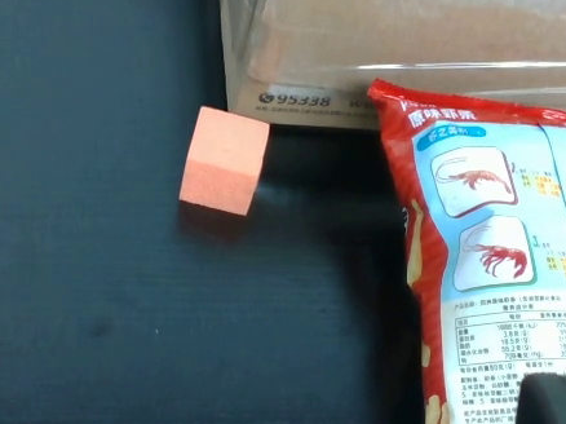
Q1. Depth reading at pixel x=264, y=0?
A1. 36.2 cm

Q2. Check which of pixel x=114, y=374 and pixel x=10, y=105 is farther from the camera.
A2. Pixel x=10, y=105

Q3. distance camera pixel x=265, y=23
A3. 37.2 cm

